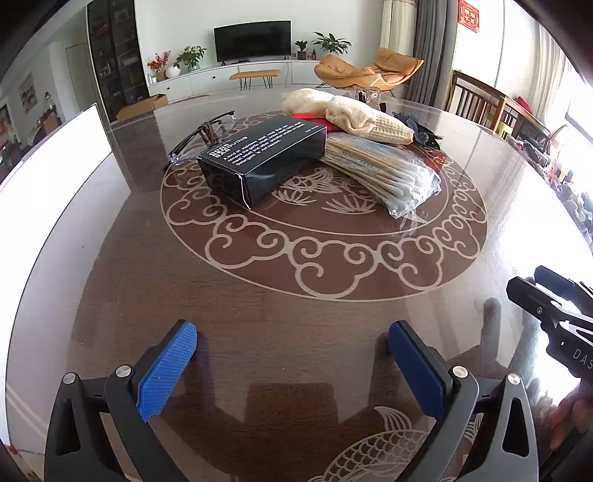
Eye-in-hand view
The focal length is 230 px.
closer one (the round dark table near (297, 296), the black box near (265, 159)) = the round dark table
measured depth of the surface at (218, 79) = 198.0 centimeters
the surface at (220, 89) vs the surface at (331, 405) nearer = the surface at (331, 405)
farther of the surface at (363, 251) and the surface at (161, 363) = the surface at (363, 251)
